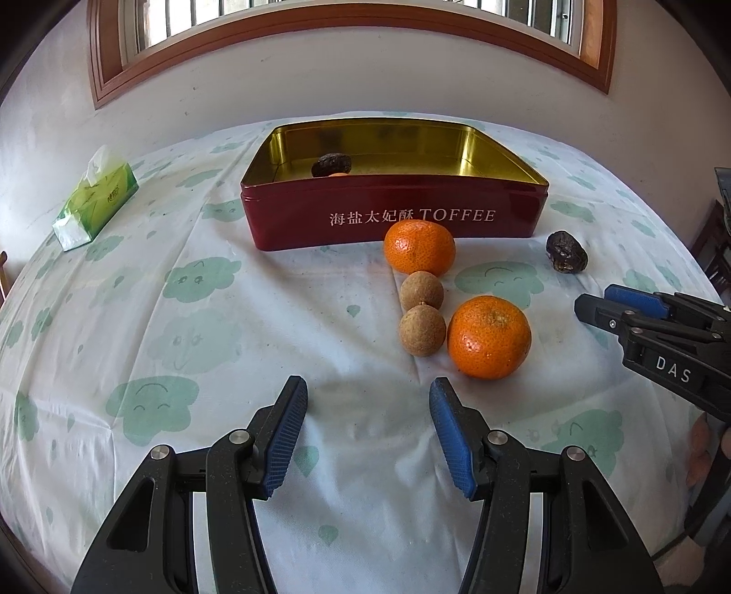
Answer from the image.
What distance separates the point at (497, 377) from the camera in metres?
Around 0.118 m.
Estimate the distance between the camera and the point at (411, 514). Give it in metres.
Around 0.089 m.
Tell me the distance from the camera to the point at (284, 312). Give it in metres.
Around 0.155 m.
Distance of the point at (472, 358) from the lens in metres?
Around 0.117 m.
